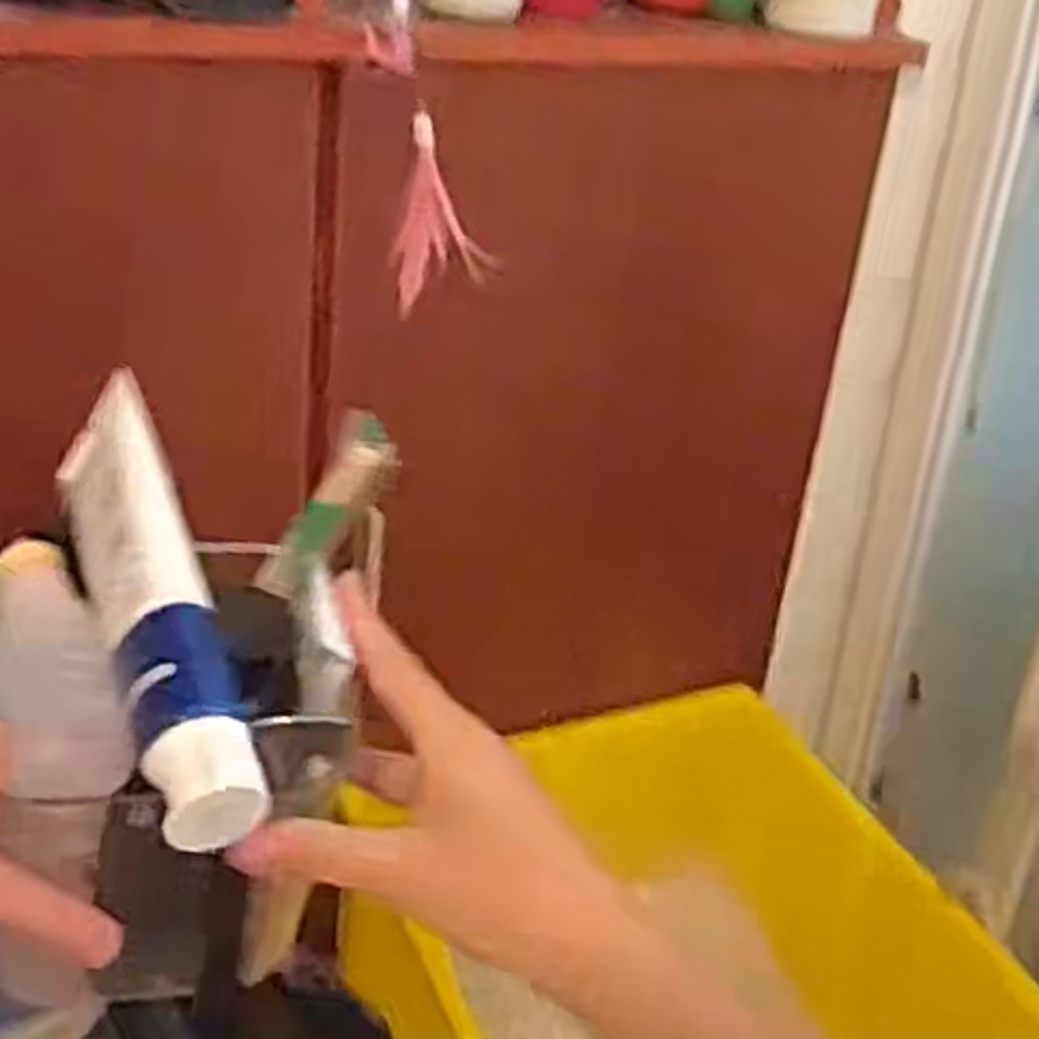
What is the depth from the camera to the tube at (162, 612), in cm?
44.2
